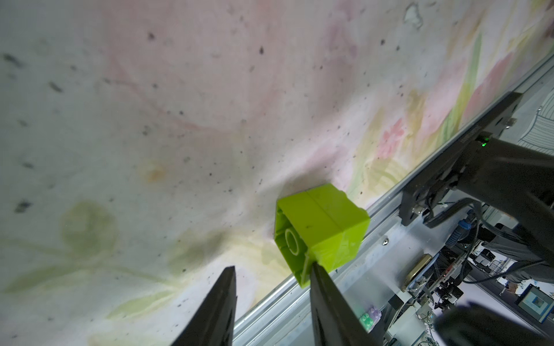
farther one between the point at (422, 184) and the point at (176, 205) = point at (422, 184)
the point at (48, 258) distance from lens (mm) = 60
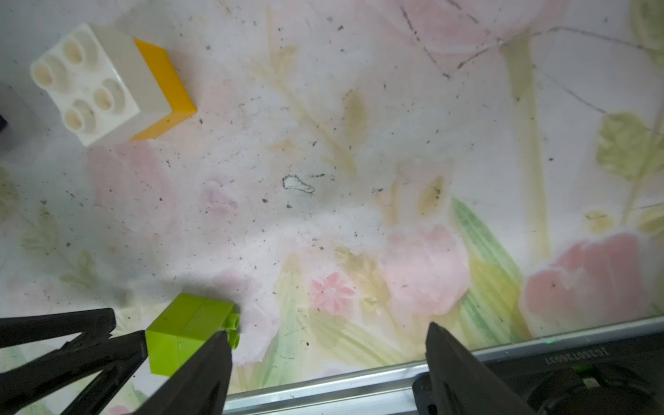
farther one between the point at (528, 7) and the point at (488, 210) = point at (488, 210)
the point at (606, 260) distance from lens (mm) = 140
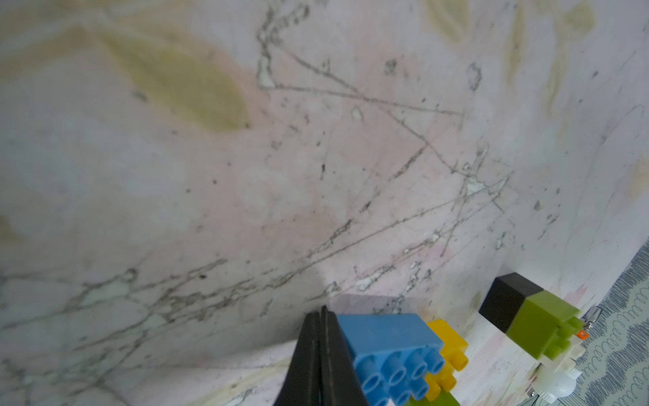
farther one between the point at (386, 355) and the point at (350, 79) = point at (386, 355)
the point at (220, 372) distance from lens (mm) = 83
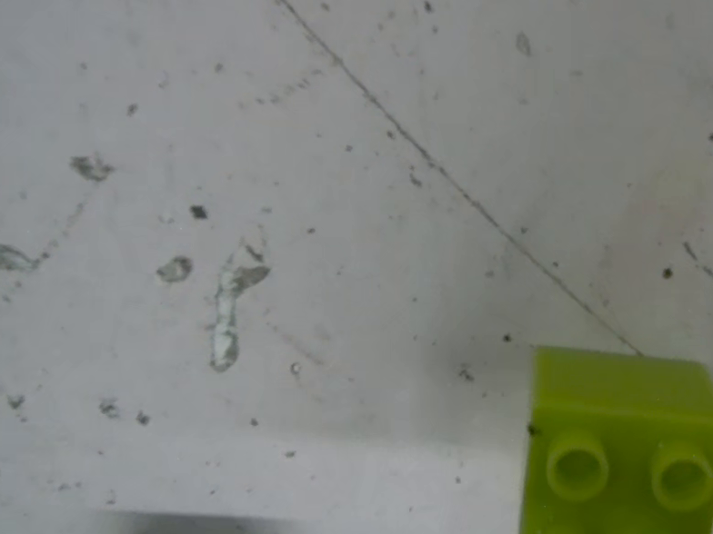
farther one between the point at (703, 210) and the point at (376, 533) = point at (376, 533)
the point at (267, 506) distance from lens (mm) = 135
